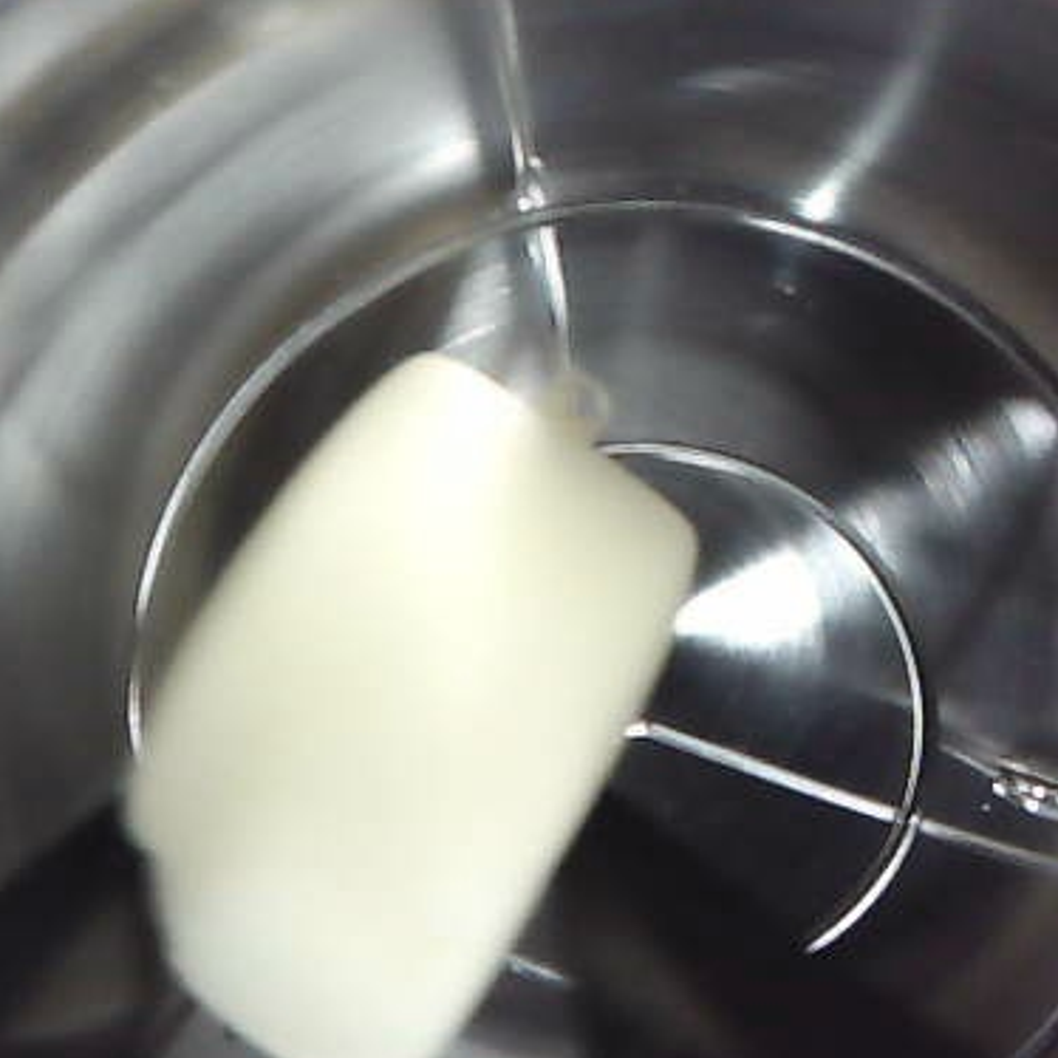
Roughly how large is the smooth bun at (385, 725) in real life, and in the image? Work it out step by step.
True size ≈ 7.0 cm
Opposite edges: (218, 1018), (582, 382)
Size in the image = √((582 − 218)² + (1018 − 382)²) = 733 px
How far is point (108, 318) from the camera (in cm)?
11.1
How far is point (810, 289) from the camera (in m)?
0.122
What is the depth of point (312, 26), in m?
0.094
